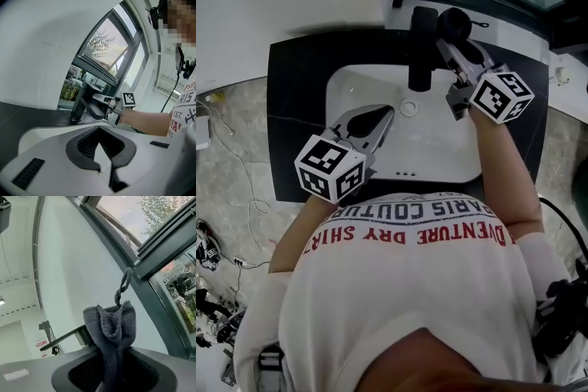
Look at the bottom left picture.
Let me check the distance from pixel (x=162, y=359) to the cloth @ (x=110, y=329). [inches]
2.3 inches

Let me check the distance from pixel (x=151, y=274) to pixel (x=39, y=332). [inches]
74.5 inches

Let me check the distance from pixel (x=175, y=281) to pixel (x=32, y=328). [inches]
180.1 inches

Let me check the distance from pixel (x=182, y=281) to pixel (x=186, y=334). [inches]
12.5 inches

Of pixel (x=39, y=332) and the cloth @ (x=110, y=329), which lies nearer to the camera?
the cloth @ (x=110, y=329)

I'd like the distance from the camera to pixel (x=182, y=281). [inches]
12.9 inches

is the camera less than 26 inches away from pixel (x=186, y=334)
yes

